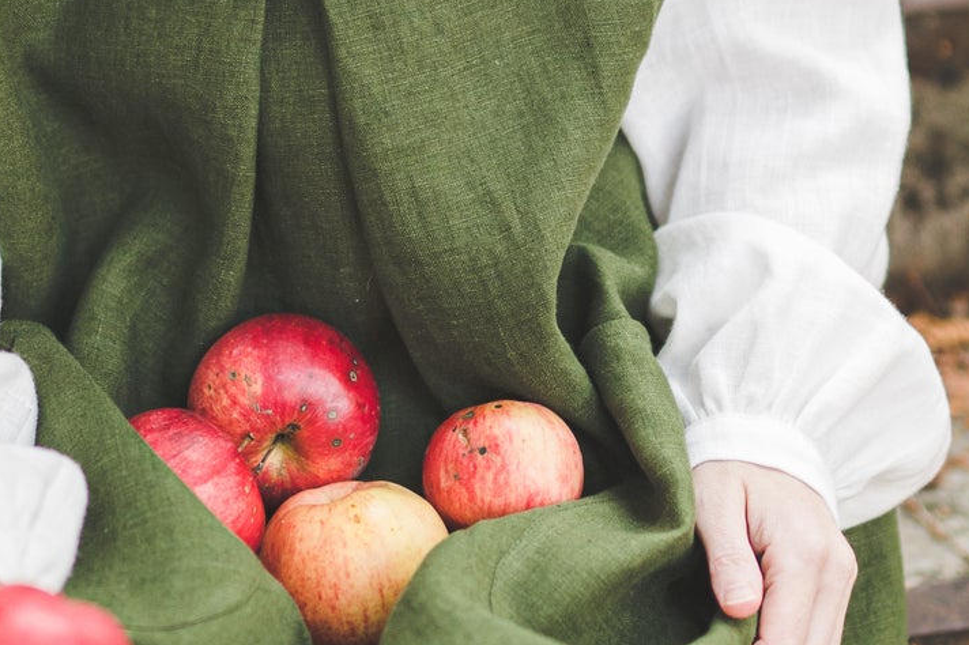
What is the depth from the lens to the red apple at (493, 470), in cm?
172.0
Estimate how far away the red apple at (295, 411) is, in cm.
175.7
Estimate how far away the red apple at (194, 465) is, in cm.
171.6
